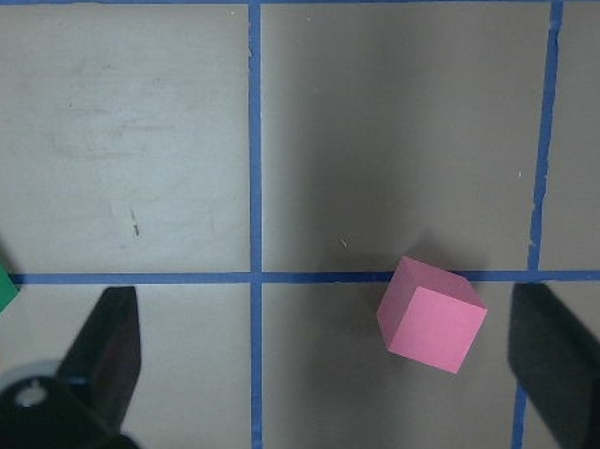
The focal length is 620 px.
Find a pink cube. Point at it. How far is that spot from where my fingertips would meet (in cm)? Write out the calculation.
Where the fingertips would meet: at (323, 297), depth: about 15.9 cm
Pink cube: at (431, 313), depth: about 47.0 cm
Ahead = object depth - fingertip depth = 47.0 - 15.9 = 31.1 cm
Right of the fingertips: about 10.4 cm
Down from the fingertips: about 8.8 cm
Straight-line distance = sqrt(ahead^2 + right^2 + down^2) = sqrt(31.1^2 + 10.4^2 + 8.8^2) = 34.0 cm
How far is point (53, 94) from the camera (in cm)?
49.4
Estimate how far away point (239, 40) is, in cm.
48.5
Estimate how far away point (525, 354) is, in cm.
13.6
